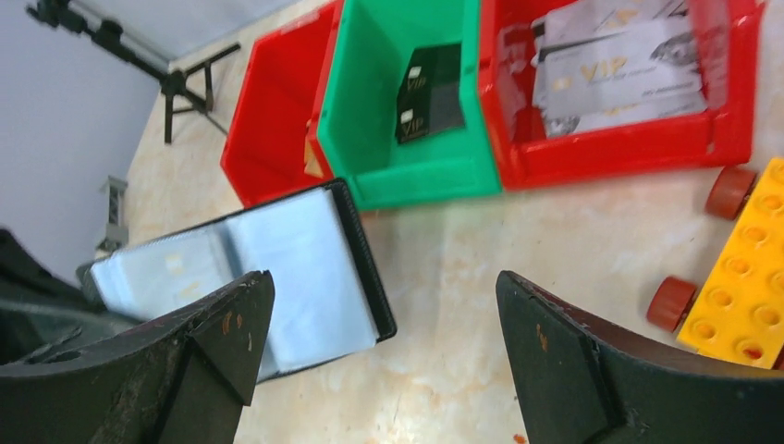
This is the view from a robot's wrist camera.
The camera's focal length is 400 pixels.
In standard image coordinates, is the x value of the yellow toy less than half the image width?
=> no
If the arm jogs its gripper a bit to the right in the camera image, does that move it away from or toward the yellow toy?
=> toward
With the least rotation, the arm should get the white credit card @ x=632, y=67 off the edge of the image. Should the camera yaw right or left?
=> left
